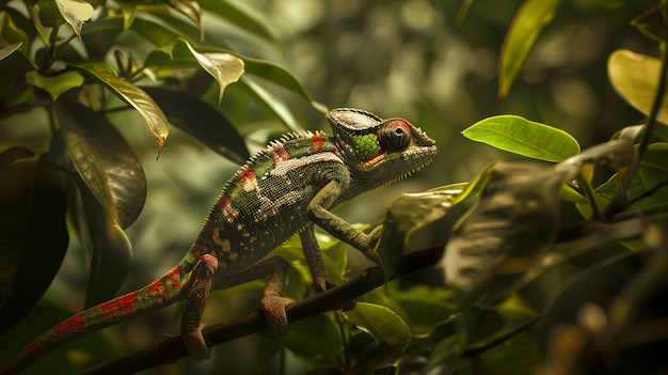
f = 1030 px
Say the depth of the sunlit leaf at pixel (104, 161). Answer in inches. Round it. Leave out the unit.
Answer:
19
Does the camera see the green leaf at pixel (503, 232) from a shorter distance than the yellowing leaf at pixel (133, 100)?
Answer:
Yes
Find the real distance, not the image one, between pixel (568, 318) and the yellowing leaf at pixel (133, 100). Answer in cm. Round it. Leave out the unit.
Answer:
21
